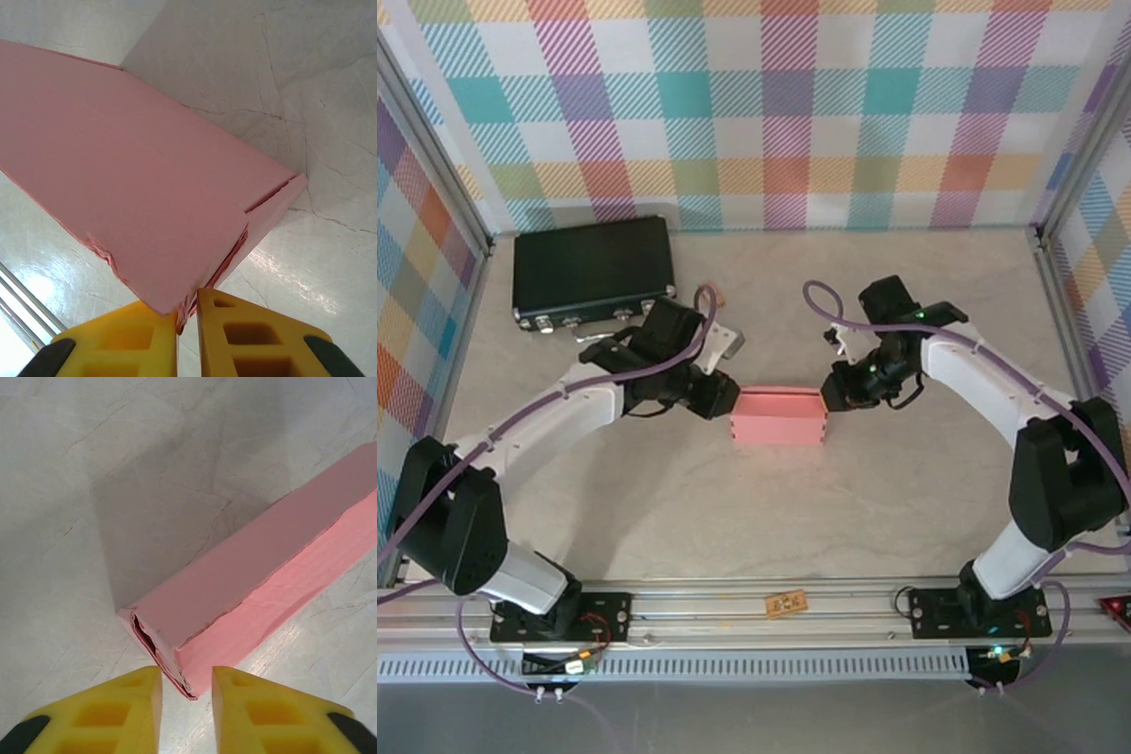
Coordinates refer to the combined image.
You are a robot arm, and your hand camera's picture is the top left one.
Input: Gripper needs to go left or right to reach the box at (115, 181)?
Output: It's left for the box at (115, 181).
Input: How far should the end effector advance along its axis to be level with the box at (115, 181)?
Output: Close to 1.4 cm.
